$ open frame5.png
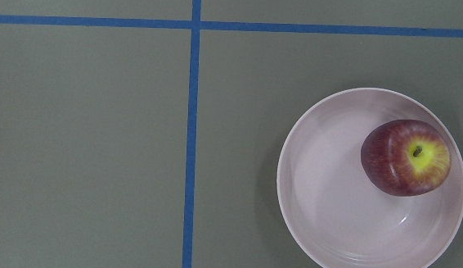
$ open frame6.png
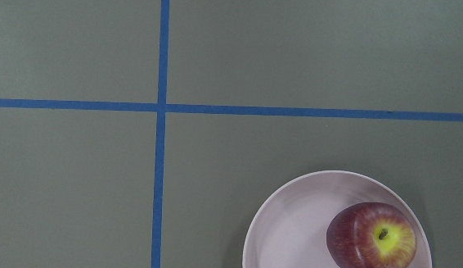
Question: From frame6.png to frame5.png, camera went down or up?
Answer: Down.

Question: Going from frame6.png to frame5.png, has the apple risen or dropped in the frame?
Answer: Risen.

